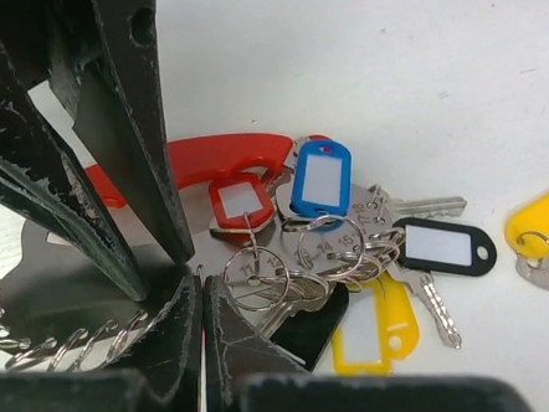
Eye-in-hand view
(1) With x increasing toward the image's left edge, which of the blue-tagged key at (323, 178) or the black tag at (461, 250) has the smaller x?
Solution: the black tag
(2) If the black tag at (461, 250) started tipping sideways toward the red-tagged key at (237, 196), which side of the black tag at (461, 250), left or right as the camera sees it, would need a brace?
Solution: left
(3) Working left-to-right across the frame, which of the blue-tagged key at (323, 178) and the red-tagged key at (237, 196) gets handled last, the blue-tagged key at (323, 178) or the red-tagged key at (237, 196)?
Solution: the blue-tagged key
